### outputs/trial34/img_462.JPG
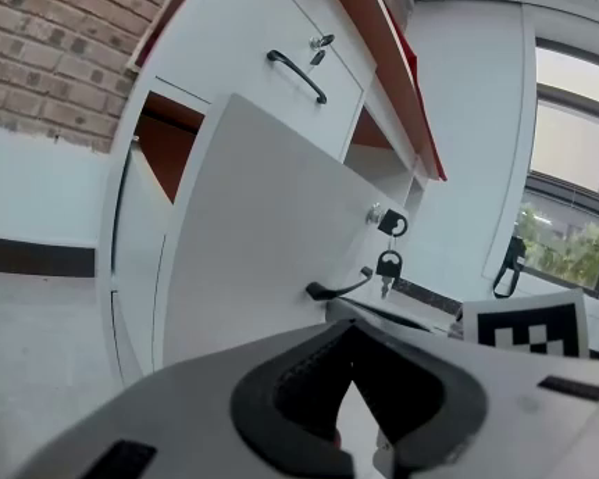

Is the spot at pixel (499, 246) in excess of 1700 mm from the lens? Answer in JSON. {"result": false}
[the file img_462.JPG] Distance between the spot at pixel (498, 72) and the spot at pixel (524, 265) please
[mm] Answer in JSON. {"result_mm": 1458}
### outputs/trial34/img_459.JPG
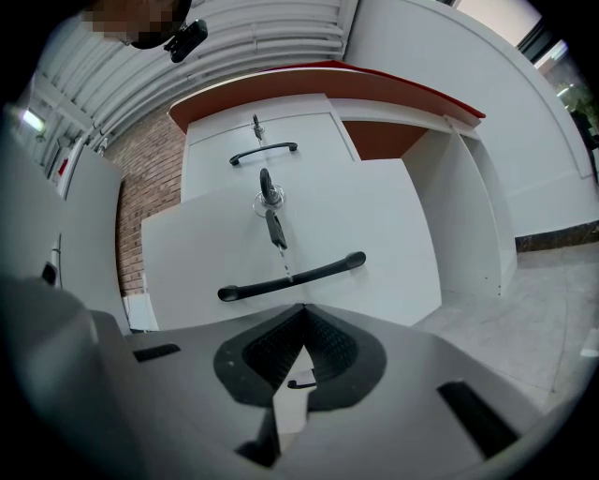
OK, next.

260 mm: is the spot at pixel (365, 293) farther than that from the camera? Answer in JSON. {"result": false}
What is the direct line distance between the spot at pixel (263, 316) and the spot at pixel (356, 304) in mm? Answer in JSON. {"result_mm": 74}
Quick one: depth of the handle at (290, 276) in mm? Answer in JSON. {"result_mm": 96}
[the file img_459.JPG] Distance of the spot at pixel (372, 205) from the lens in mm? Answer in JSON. {"result_mm": 113}
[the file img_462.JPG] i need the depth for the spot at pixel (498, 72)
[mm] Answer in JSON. {"result_mm": 789}
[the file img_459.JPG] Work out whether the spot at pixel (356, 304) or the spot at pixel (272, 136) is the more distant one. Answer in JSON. {"result": "spot at pixel (272, 136)"}
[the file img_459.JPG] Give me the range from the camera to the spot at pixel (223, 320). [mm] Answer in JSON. {"result_mm": 98}
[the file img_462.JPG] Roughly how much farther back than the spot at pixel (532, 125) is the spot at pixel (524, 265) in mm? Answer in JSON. {"result_mm": 274}
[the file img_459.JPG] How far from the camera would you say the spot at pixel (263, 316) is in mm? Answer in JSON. {"result_mm": 100}
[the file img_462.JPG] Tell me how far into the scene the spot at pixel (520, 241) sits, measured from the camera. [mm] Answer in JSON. {"result_mm": 920}
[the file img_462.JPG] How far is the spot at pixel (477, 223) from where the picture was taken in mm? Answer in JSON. {"result_mm": 975}
